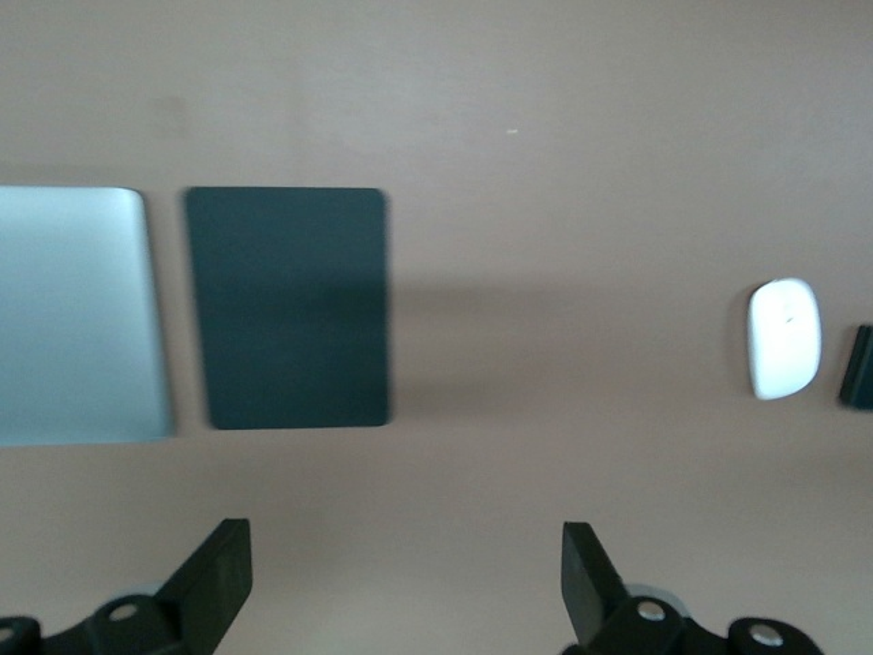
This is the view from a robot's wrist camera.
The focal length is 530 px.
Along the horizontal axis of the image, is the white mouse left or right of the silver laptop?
Right
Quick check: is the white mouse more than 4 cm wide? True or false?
True
